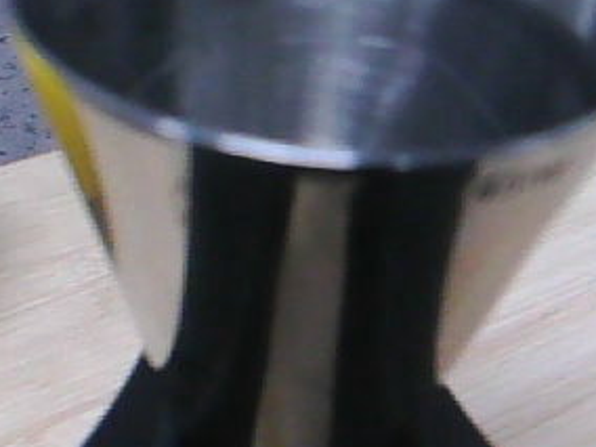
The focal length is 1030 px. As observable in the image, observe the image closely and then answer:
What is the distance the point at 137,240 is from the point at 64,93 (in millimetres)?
12

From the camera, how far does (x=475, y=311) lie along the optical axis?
0.073 metres

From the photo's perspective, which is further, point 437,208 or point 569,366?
point 569,366

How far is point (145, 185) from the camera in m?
0.063

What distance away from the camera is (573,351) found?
20.6 centimetres

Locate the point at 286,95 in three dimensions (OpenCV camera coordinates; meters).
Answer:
(-0.001, -0.012, 0.095)

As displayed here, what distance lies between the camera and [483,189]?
0.190 ft

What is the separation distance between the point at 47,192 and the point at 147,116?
185 millimetres

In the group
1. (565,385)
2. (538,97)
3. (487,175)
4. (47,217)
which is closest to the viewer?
(487,175)

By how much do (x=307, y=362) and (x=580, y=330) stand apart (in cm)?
15.0

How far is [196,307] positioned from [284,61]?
0.032m

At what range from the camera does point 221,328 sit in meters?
0.071

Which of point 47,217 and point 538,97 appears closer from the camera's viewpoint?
point 538,97

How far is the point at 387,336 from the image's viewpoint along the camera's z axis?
0.069 m

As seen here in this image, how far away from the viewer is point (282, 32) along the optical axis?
0.095 metres

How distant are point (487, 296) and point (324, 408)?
0.57 inches

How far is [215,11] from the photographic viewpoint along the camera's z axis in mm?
93

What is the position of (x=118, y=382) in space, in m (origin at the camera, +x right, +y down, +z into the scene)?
(-0.033, 0.029, 0.197)

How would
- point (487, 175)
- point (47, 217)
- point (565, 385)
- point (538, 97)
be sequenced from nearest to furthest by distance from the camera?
point (487, 175) < point (538, 97) < point (565, 385) < point (47, 217)

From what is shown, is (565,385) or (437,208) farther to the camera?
(565,385)

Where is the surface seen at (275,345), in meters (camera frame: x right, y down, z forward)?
(-0.001, 0.008, 0.070)

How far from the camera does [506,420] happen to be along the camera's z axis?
19.3 centimetres
